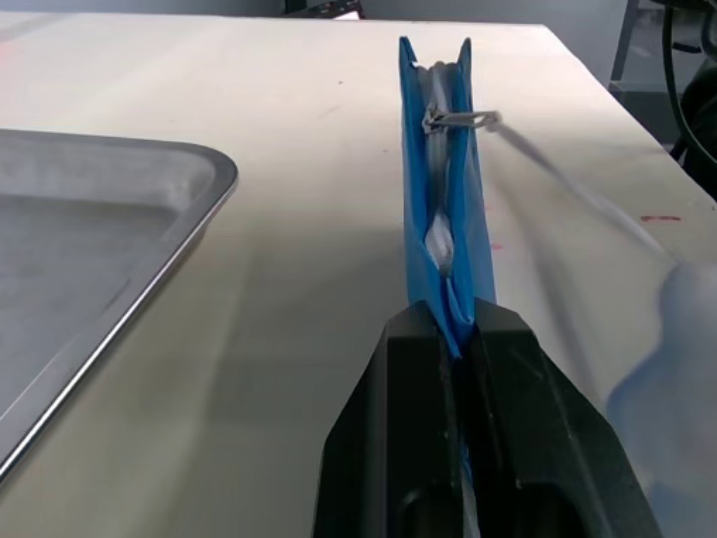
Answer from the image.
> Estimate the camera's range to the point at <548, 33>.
649 millimeters
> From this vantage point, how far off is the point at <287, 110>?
413 millimeters
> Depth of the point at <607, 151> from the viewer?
344 millimeters
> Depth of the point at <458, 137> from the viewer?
121 millimeters
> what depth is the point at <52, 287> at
240 millimeters
